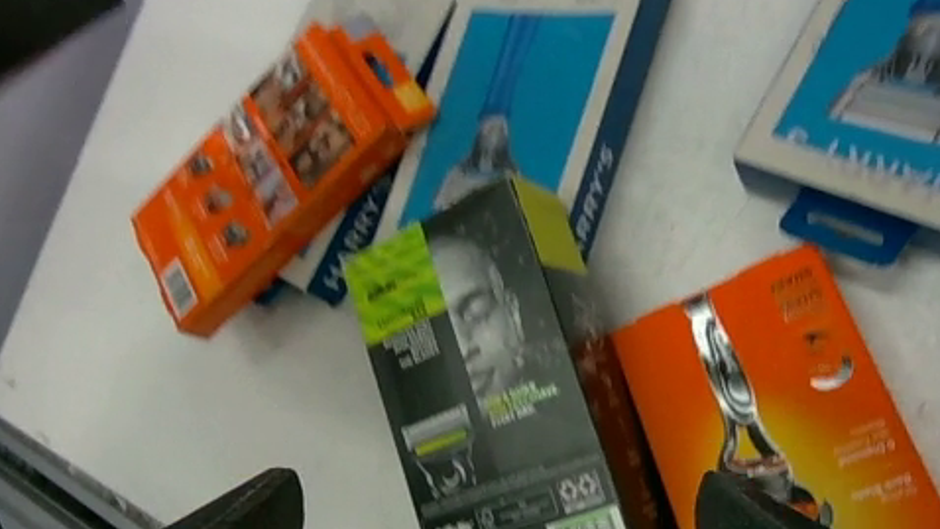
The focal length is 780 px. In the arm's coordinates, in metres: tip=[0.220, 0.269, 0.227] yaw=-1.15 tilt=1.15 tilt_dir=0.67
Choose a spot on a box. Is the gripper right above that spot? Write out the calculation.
Box: pixel (518, 437)
Going straight down, the gripper lands at: (734, 516)
Gap right in the picture ≈ -0.072 m
Gap up in the picture ≈ 0.031 m
Picture right, in the arm's axes = (cos(yaw), sin(yaw)) = (cos(-1.15), sin(-1.15)) = (0.408, -0.913)
Picture up, in the arm's axes = (-sin(yaw), cos(yaw)) = (0.913, 0.408)
Move = gap right × picture right + gap up × picture up = -0.072 × (0.408, -0.913) + 0.031 × (0.913, 0.408) = (-0.001, 0.078) m
New position = tip + move = (0.220, 0.269) + (-0.001, 0.078) = (0.219, 0.347) m
Length of the move = √((-0.001)² + 0.078²) = 0.078 m
Lined up (within 0.02 m)? 0.078 ≥ 0.02, so no
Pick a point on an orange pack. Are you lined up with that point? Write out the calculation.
Orange pack: pixel (331, 115)
Going straight down, the gripper lands at: (734, 516)
Gap right in the picture ≈ -0.191 m
Gap up in the picture ≈ 0.218 m
Picture right, in the arm's axes = (cos(yaw), sin(yaw)) = (cos(-1.15), sin(-1.15)) = (0.408, -0.913)
Picture up, in the arm's axes = (-sin(yaw), cos(yaw)) = (0.913, 0.408)
Move = gap right × picture right + gap up × picture up = -0.191 × (0.408, -0.913) + 0.218 × (0.913, 0.408) = (0.121, 0.263) m
New position = tip + move = (0.220, 0.269) + (0.121, 0.263) = (0.341, 0.532) m
Length of the move = √(0.121² + 0.263²) = 0.289 m
Lined up (within 0.02 m)? 0.289 ≥ 0.02, so no
